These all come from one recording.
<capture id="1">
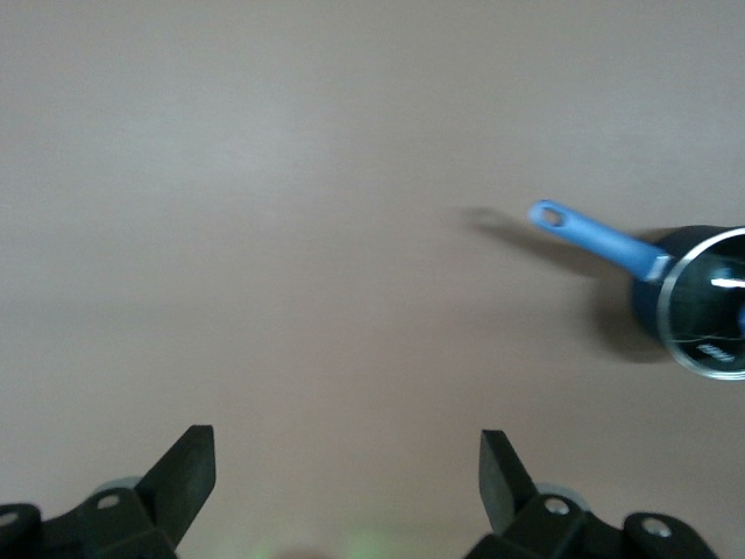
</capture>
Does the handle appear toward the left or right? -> right
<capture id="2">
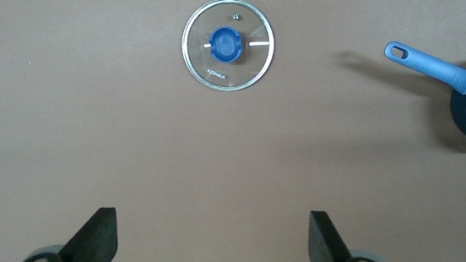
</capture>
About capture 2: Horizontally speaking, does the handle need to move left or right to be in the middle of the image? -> left
